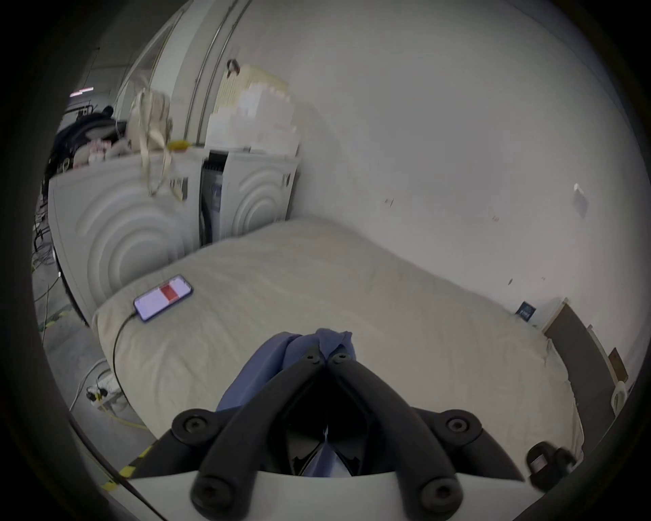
Is point (454, 219) located more distant from the camera compared to point (455, 370)?
Answer:
Yep.
What is the direct line distance between point (303, 231) and point (455, 370)?
Answer:
86.4 centimetres.
I want to know how far point (254, 188) is from the camera.
Answer:
84.6 centimetres.
